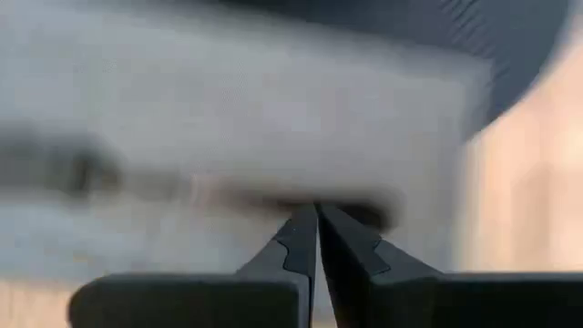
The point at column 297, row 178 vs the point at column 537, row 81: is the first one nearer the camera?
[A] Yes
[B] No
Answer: [A] Yes
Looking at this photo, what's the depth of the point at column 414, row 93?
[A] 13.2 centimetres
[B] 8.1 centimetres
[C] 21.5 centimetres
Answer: [A] 13.2 centimetres
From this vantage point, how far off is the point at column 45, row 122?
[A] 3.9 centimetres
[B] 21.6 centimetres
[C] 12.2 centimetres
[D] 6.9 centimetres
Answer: [C] 12.2 centimetres
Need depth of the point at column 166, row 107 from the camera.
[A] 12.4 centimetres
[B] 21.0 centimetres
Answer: [A] 12.4 centimetres
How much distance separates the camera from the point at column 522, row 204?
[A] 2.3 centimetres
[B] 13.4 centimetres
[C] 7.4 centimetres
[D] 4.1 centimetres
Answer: [B] 13.4 centimetres
